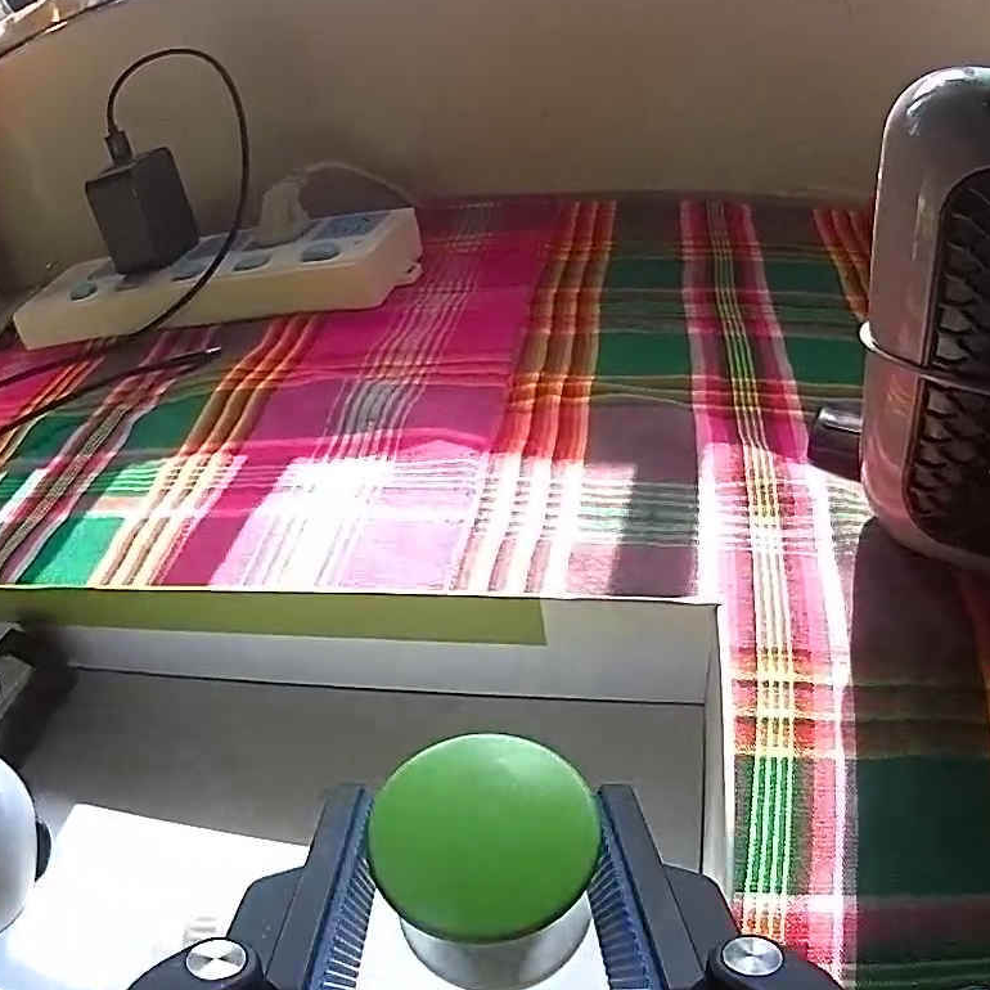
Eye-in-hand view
Give me the width of the green-capped knob, please. Measure in cm.
=> 3.3 cm.
